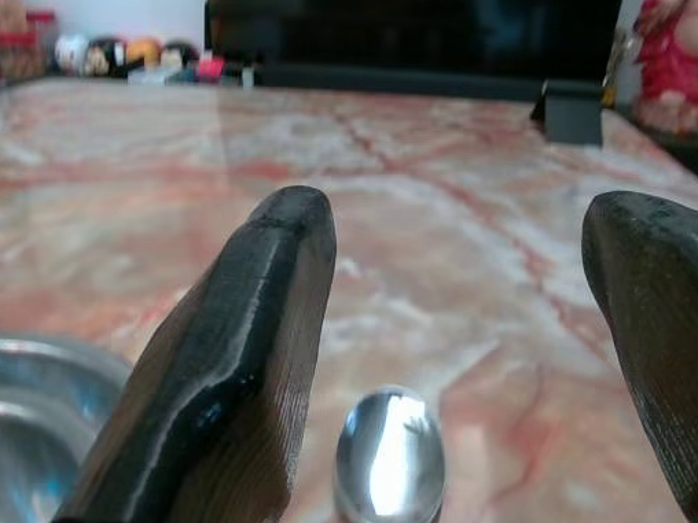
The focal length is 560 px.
1. Depth estimate for the point at (533, 486), please.
Close to 0.215 metres.
2. Depth estimate for the point at (40, 371), please.
Close to 0.204 metres.
3. Depth estimate for the point at (91, 212), please.
Close to 0.428 metres.
4. Depth estimate for the point at (340, 118), please.
Close to 0.721 metres.
